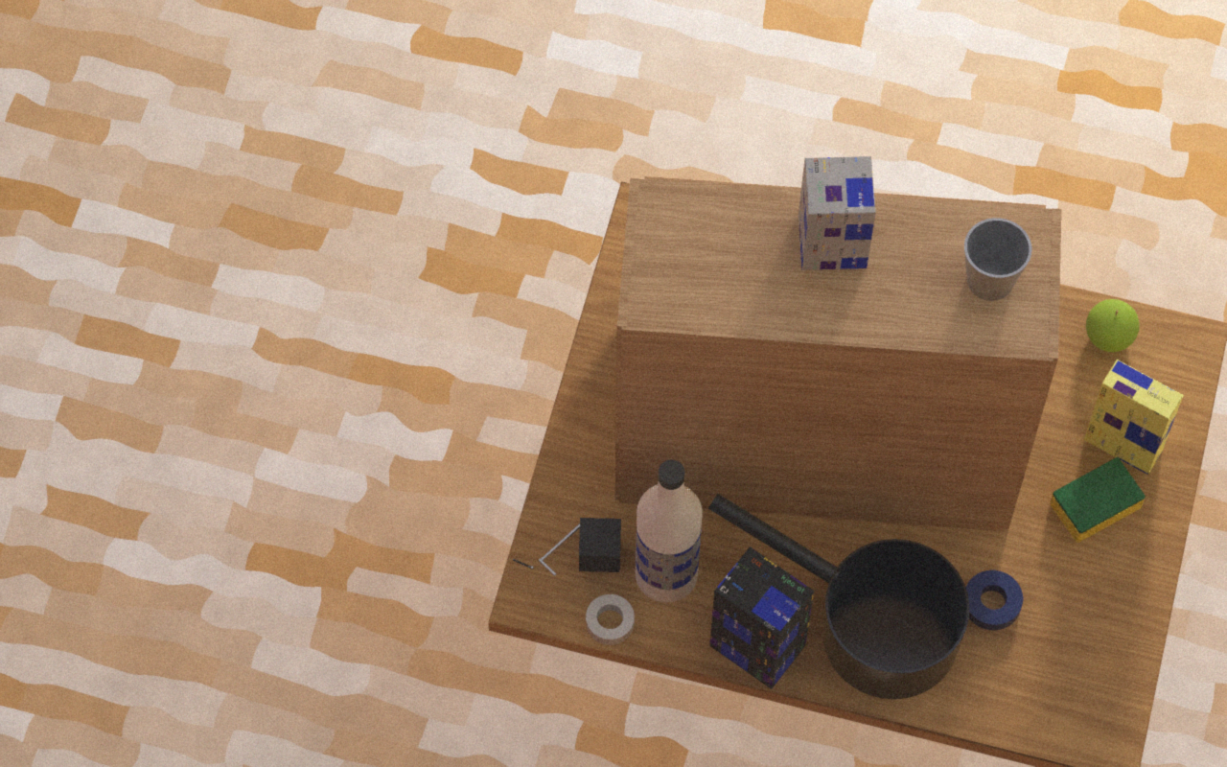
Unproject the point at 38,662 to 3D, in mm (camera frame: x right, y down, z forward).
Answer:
(-811, 393, 4579)

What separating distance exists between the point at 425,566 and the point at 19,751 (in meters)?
0.624

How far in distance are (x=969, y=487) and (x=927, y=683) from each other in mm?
237

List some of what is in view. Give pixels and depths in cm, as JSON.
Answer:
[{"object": "box", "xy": [760, 617], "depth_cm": 372.4}, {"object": "pot", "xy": [879, 608], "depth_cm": 391.6}]

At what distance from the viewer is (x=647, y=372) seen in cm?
364.5

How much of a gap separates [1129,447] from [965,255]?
56.3cm

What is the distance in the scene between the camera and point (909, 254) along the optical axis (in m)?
3.595

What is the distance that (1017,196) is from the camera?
4912mm

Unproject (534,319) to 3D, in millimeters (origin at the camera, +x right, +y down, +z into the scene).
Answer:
(-117, -95, 4818)

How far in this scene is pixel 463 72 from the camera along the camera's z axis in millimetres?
5003

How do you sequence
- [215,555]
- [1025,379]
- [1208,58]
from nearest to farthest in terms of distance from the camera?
[1025,379] → [215,555] → [1208,58]

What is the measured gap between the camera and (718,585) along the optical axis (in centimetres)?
393.2

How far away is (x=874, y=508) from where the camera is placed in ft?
12.905

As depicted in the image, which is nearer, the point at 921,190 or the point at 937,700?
the point at 937,700

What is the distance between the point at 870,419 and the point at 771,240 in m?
0.256

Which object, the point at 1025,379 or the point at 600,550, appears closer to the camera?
the point at 1025,379

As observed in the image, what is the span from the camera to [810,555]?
384.1 centimetres

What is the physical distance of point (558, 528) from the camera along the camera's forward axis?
396.4 centimetres
